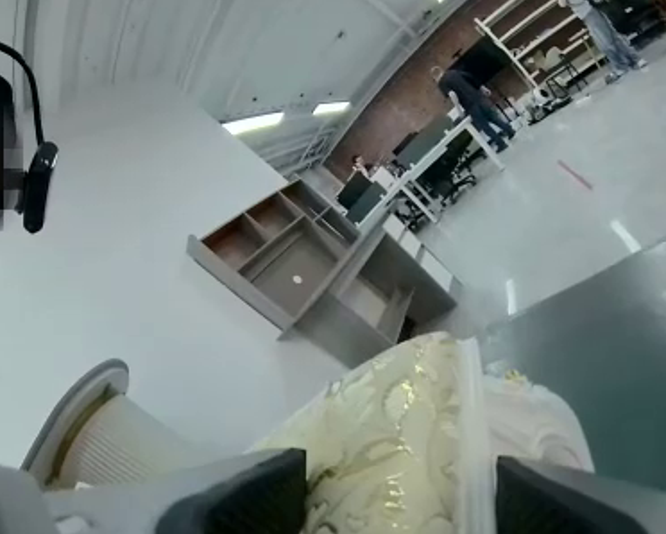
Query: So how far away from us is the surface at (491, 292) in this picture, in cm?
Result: Its depth is about 132.2 cm.
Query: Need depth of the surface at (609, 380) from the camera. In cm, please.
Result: Estimated at 27.0 cm.
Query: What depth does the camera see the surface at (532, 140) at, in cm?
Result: Looks like 281.7 cm.
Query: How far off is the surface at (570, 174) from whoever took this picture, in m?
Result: The camera is 1.482 m from the surface at (570, 174).
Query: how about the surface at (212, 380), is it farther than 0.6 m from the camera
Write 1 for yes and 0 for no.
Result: 1
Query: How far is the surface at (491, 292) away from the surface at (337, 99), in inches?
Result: That's roughly 204.3 in.
